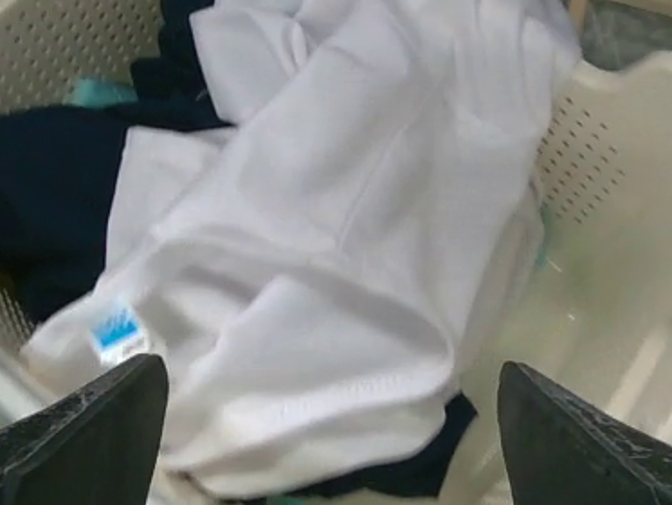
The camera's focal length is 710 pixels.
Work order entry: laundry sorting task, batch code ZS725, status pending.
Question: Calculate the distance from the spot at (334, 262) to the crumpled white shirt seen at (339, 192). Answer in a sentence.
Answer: The vector from the spot at (334, 262) to the crumpled white shirt seen at (339, 192) has a length of 36mm.

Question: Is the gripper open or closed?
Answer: The gripper is open.

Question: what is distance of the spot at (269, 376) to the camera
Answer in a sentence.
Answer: The camera is separated from the spot at (269, 376) by 283mm.

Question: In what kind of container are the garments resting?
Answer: A perforated plastic basket

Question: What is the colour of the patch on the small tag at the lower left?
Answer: Blue and white

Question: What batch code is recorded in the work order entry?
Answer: The recorded batch code is ZS725.

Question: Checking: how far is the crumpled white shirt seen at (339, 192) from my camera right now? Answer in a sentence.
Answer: The estimated depth of the crumpled white shirt seen at (339, 192) from the camera is 307mm.

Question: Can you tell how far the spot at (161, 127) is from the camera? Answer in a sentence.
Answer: The spot at (161, 127) is at a depth of 372mm.

